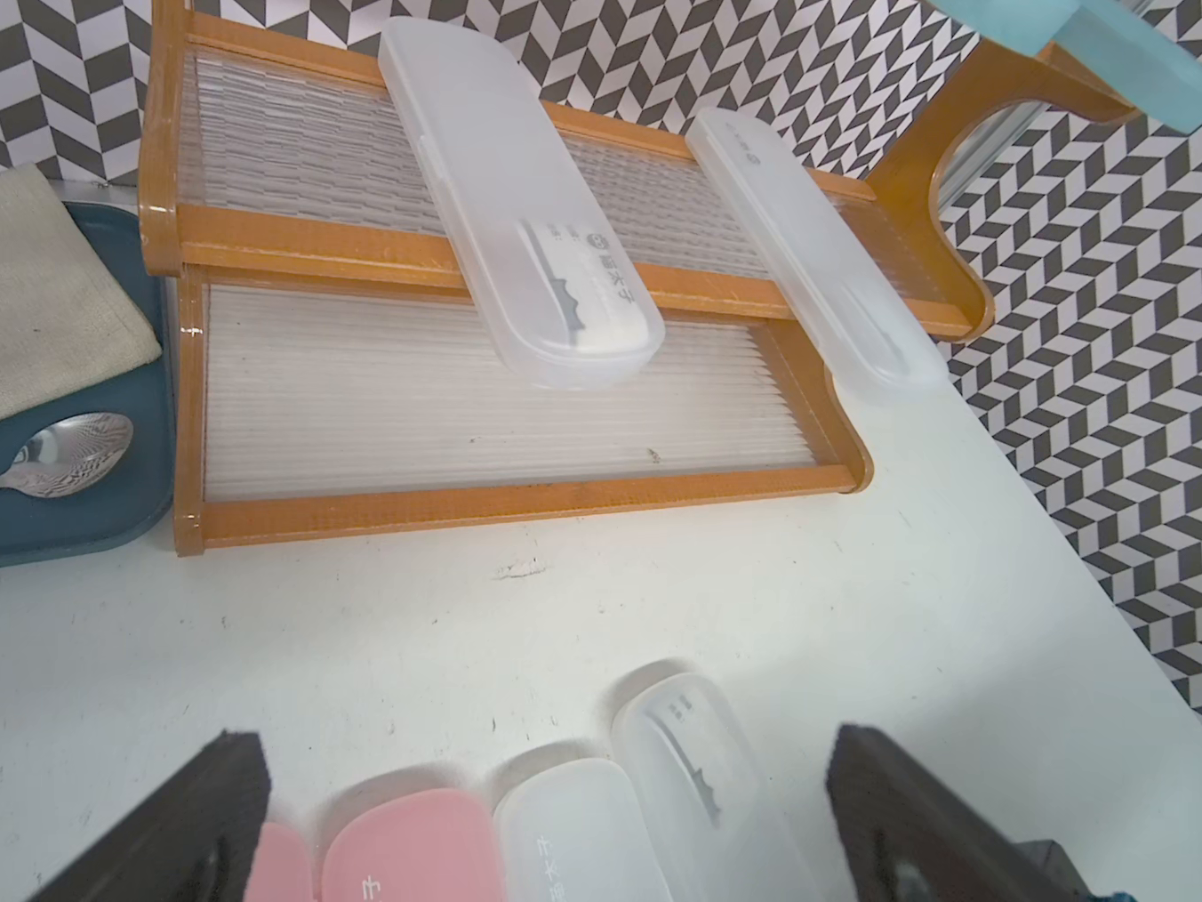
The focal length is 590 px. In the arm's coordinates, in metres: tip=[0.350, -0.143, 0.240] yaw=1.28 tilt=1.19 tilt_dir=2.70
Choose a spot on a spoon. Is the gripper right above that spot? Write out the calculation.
Spoon: pixel (73, 451)
Going straight down, the gripper lands at: (335, 860)
Offset right in the picture ≈ -0.154 m
Offset up in the picture ≈ 0.146 m
Picture right, in the arm's axes = (cos(yaw), sin(yaw)) = (cos(1.28), sin(1.28)) = (0.287, 0.958)
Picture up, in the arm's axes = (-sin(yaw), cos(yaw)) = (-0.958, 0.287)
Move = offset right * picture right + offset up * picture up = -0.154 * (0.287, 0.958) + 0.146 * (-0.958, 0.287) = (-0.184, -0.106) m
Goal = tip + move = (0.350, -0.143) + (-0.184, -0.106) = (0.166, -0.249) m
Distance to move = sqrt((-0.184)^2 + (-0.106)^2) = 0.212 m
Lined up (within 0.02 m)? 0.212 >= 0.02, so no
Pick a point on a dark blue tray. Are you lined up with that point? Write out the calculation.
Dark blue tray: pixel (126, 495)
Going straight down, the gripper lands at: (335, 860)
Offset right in the picture ≈ -0.128 m
Offset up in the picture ≈ 0.136 m
Picture right, in the arm's axes = (cos(yaw), sin(yaw)) = (cos(1.28), sin(1.28)) = (0.287, 0.958)
Picture up, in the arm's axes = (-sin(yaw), cos(yaw)) = (-0.958, 0.287)
Move = offset right * picture right + offset up * picture up = -0.128 * (0.287, 0.958) + 0.136 * (-0.958, 0.287) = (-0.167, -0.084) m
Goal = tip + move = (0.350, -0.143) + (-0.167, -0.084) = (0.183, -0.227) m
Distance to move = sqrt((-0.167)^2 + (-0.084)^2) = 0.187 m
Lined up (within 0.02 m)? 0.187 >= 0.02, so no
